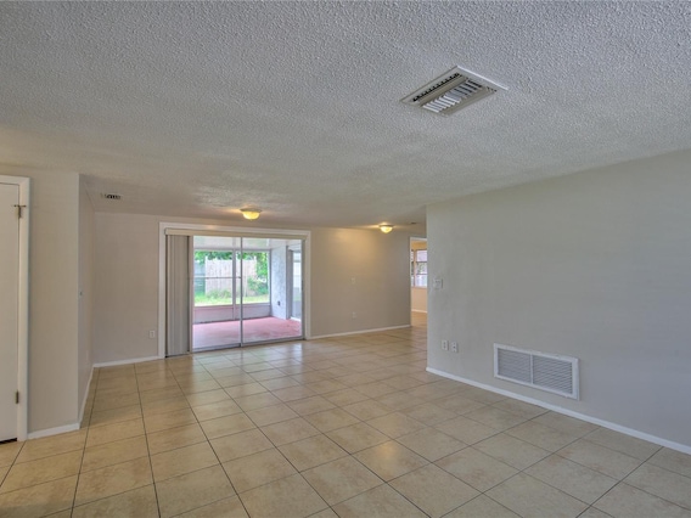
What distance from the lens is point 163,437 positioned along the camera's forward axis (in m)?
3.07

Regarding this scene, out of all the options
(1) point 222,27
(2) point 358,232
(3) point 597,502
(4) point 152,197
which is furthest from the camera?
(2) point 358,232

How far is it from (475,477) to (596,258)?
86.3 inches

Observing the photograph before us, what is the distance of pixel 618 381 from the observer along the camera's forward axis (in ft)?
10.2

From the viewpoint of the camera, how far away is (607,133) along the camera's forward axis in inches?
94.2

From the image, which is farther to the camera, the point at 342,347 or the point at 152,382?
the point at 342,347

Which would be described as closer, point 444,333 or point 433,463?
point 433,463

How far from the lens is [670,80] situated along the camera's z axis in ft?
5.64

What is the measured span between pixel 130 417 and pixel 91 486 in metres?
1.18

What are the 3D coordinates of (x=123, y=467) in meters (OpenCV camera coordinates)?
(-1.60, 1.51, 2.61)

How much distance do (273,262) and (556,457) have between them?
23.8 ft

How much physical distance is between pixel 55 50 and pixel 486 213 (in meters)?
3.96

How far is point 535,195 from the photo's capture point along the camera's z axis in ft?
12.2

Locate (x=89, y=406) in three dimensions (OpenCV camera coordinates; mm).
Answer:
(-2660, 1536, 3754)

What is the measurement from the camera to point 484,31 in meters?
1.35

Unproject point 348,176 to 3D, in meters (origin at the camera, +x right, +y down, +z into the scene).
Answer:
(0.03, -0.79, 3.47)

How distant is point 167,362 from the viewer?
5.49 metres

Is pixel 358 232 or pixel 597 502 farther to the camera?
pixel 358 232

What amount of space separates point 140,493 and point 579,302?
151 inches

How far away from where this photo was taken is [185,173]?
10.9 ft

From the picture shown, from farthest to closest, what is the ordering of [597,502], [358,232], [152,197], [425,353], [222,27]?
[358,232]
[425,353]
[152,197]
[597,502]
[222,27]

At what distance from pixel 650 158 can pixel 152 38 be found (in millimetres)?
3558

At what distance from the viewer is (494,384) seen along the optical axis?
13.5ft
